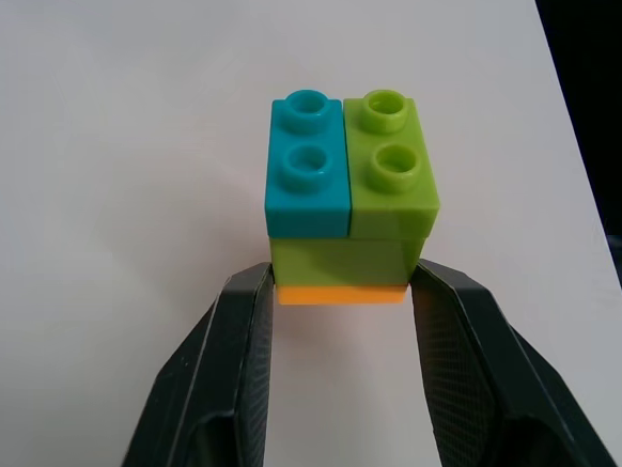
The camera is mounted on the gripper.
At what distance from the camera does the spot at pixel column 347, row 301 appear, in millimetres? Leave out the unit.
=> 107
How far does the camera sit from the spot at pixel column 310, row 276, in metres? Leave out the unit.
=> 0.097
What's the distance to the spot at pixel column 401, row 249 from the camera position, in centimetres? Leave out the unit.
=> 9.1
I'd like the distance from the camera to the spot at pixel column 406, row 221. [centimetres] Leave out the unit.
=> 8.5
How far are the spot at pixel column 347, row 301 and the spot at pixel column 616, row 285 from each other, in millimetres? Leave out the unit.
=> 108
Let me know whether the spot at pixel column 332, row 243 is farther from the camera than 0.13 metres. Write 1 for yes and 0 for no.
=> 0
